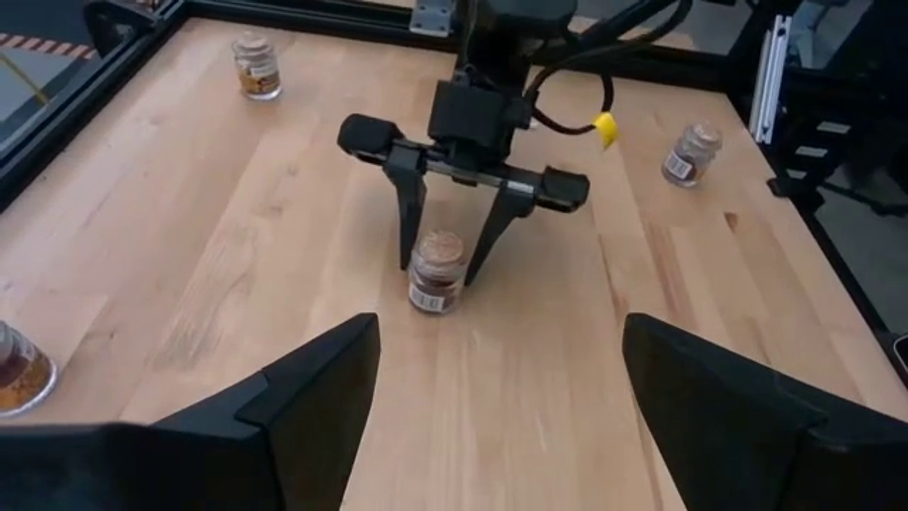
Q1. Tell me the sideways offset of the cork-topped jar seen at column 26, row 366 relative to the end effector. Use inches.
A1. 10.1 inches left

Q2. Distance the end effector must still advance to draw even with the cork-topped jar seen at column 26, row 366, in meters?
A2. 0.125 meters

